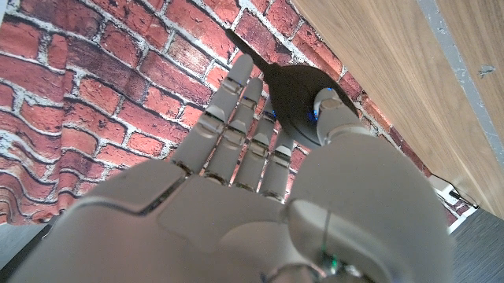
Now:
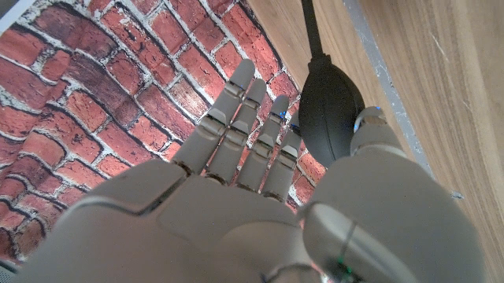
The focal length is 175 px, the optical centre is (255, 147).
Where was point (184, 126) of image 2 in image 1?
[192, 87]
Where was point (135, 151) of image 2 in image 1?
[155, 123]
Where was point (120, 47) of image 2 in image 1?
[105, 18]
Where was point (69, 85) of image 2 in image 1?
[75, 73]
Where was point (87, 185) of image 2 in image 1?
[126, 164]
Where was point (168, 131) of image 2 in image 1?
[179, 96]
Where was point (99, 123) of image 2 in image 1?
[115, 105]
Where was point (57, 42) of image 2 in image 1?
[48, 26]
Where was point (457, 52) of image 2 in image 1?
out of view
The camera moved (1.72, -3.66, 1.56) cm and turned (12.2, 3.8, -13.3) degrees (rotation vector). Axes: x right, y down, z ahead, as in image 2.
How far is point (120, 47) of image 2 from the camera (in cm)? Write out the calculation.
Same point in image 1: (105, 18)
Lens distortion: small, but non-square pixels can throw off triangulation
Depth by eye ≈ 41.7 cm
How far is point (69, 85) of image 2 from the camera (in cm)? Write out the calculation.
Same point in image 1: (75, 73)
Lens distortion: small, but non-square pixels can throw off triangulation
Depth by eye ≈ 41.2 cm
